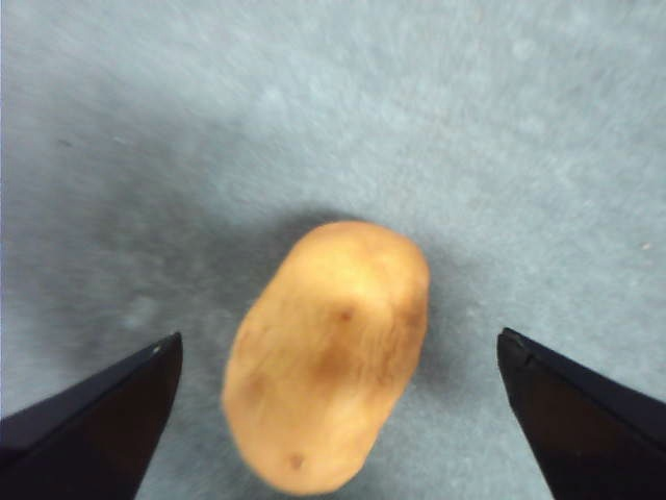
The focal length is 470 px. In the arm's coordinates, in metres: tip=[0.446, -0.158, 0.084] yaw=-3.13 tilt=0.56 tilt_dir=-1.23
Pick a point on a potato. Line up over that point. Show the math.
Potato: at (328, 355)
Where the gripper would land: (347, 345)
Gap right in the picture ≈ -0.006 m
Gap up in the picture ≈ -0.003 m
Picture right, in the arm's axes = (cos(yaw), sin(yaw)) = (cos(-3.13), sin(-3.13)) = (-1.000, -0.012)
Picture up, in the arm's axes = (-sin(yaw), cos(yaw)) = (0.012, -1.000)
Move = gap right × picture right + gap up × picture up = -0.006 × (-1.000, -0.012) + (-0.003) × (0.012, -1.000) = (0.006, 0.003) m
New position = tip + move = (0.446, -0.158) + (0.006, 0.003) = (0.452, -0.155) m
Distance to move = √(0.006² + 0.003²) = 0.007 m
Already lined up (within 0.02 m)? 0.007 < 0.02, so yes
